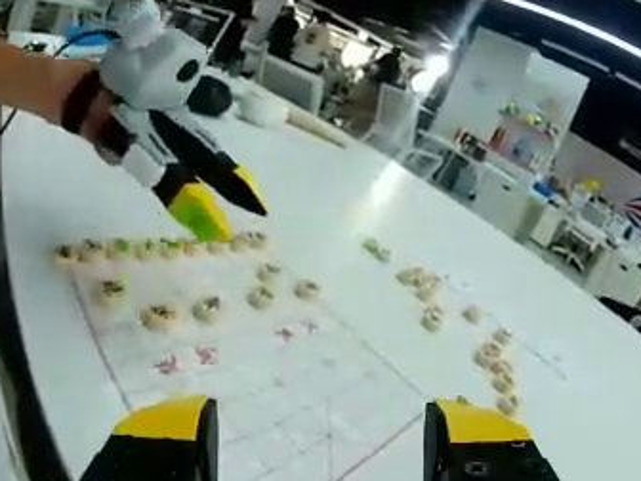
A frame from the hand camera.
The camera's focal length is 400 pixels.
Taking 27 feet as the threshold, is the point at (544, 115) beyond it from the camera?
no
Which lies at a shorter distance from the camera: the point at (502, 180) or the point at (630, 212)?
point at (502, 180)
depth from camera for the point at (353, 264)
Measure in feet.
1.8
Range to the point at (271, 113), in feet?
3.5
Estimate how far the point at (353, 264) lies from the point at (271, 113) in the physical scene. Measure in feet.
2.1
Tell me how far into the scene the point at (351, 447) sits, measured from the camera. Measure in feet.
0.9
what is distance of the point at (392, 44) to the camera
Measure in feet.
15.4
